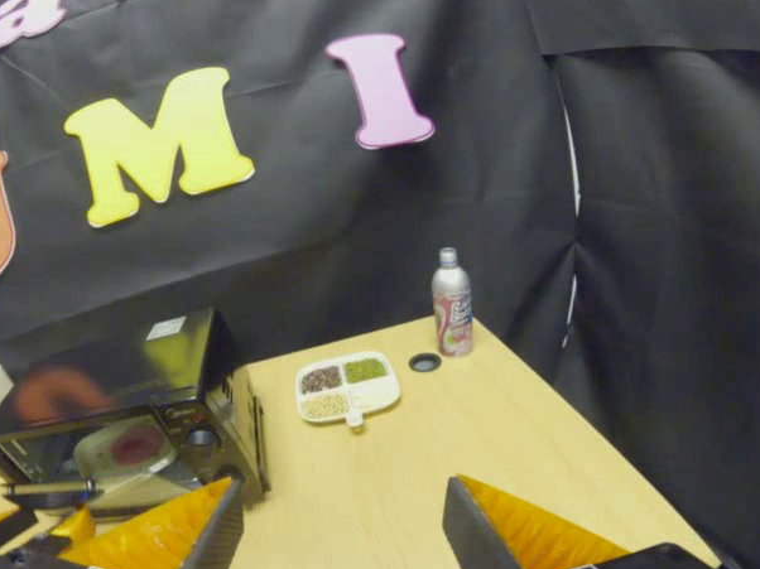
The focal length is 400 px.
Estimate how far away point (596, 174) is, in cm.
69.6
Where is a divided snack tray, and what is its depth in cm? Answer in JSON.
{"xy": [335, 399], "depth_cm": 59.8}
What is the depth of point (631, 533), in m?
0.279
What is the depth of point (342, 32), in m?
0.608
